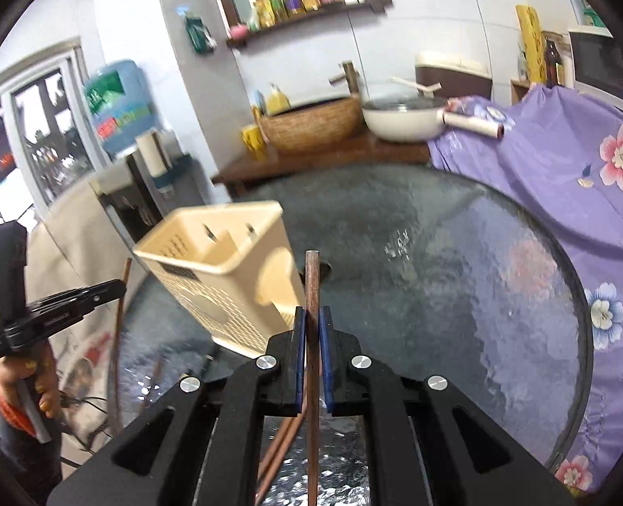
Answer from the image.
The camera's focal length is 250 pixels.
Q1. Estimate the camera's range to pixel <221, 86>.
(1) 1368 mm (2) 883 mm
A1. 2

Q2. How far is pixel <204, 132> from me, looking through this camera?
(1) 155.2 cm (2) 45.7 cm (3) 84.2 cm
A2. 3

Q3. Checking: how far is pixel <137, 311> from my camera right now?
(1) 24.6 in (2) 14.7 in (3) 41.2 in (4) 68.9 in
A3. 2

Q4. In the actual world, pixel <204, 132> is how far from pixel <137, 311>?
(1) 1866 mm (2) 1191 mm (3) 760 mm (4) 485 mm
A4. 3

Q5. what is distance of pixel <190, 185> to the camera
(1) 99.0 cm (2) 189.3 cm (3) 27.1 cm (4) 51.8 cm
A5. 1

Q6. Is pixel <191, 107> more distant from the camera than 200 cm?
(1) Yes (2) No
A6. 2

